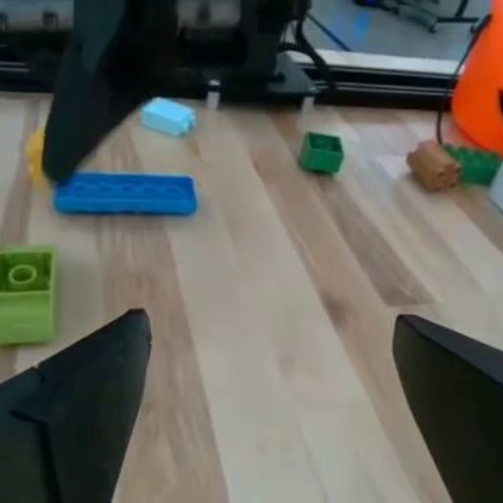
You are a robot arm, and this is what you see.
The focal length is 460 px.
With y measured upward from the image's bottom edge, is the y of the blue block @ (x=95, y=193) less than the y of the green block @ (x=21, y=302)?
1. no
2. yes
-> 1
Which side should I shove the blue block @ (x=95, y=193) from, left or right, so it slides out of the frame across the closer side edge?
1. left
2. right
-> 2
To drag the green block @ (x=21, y=302) toward the middle of the image, which side of it do you hold, left or right?
1. left
2. right
-> 2
